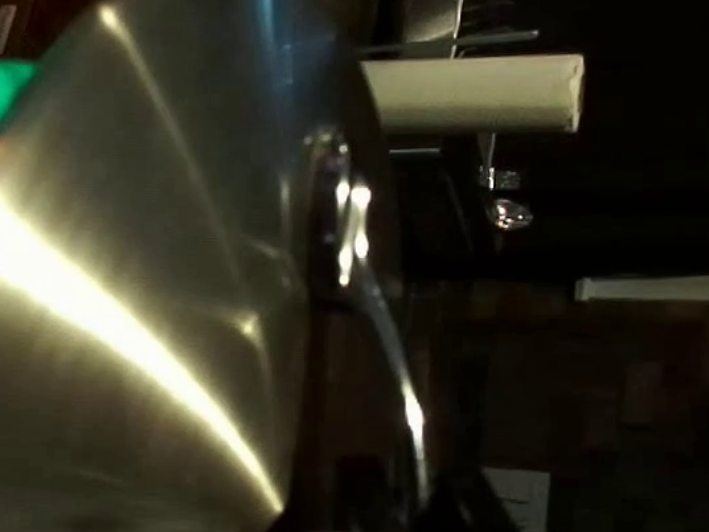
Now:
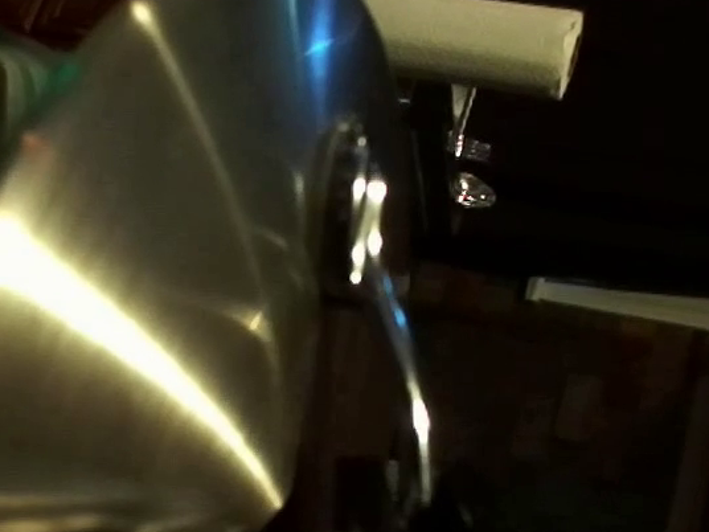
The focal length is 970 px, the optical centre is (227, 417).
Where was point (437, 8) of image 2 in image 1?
[449, 71]
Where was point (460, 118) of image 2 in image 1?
[486, 155]
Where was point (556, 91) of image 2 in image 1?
[570, 127]
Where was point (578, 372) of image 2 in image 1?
[637, 359]
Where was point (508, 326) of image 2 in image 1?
[563, 327]
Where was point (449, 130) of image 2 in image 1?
[478, 166]
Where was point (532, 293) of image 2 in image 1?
[581, 293]
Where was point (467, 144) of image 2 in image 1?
[499, 176]
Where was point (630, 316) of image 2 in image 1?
[677, 300]
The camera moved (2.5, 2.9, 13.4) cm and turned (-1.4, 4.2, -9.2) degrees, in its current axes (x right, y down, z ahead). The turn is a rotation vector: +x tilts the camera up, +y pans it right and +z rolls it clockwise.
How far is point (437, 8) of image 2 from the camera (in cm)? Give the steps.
Match in image 1: (449, 71)
Lens distortion: small
Corrected for the turn = (449, 71) rotated by (1.4, -4.2, 9.2) degrees = (431, 84)
Parallax in y = 84 − 8 = 76 px
Pixels from centre = 84 − 417 = -333 px
Depth = (focal length × move down − pixels from centre × move ahead) ÷ parallax = (970 × 2.9 − (-333) × 13.4) ÷ 76 = (2813 − (-4462.2)) ÷ 76 = 7275.2 ÷ 76 = 95.7 cm
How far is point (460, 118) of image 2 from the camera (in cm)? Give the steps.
Match in image 1: (486, 155)
Lens distortion: small
Corrected for the turn = (486, 155) rotated by (1.4, -4.2, 9.2) degrees = (453, 173)
Parallax in y = 173 − 118 = 55 px
Pixels from centre = 173 − 417 = -244 px
Depth = (focal length × move down − pixels from centre × move ahead) ÷ parallax = (970 × 2.9 − (-244) × 13.4) ÷ 55 = (2813 − (-3269.6)) ÷ 55 = 6082.6 ÷ 55 = 110.6 cm
